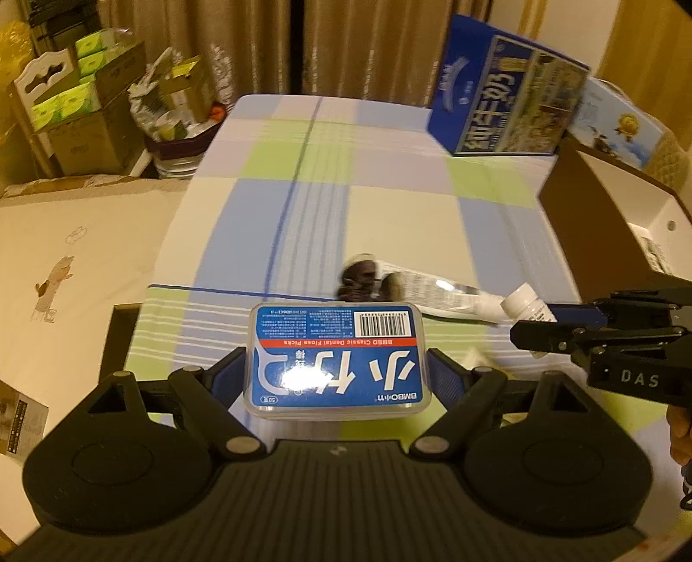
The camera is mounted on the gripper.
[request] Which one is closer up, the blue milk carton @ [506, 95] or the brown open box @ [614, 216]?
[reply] The brown open box.
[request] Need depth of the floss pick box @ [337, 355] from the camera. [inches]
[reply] About 5.5 in.
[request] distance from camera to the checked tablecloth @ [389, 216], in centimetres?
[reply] About 37.4 cm.
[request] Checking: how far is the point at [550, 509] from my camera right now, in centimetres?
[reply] About 3.5 cm.
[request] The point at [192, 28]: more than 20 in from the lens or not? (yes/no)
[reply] Yes.
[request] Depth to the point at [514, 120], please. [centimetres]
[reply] About 43.5 cm.
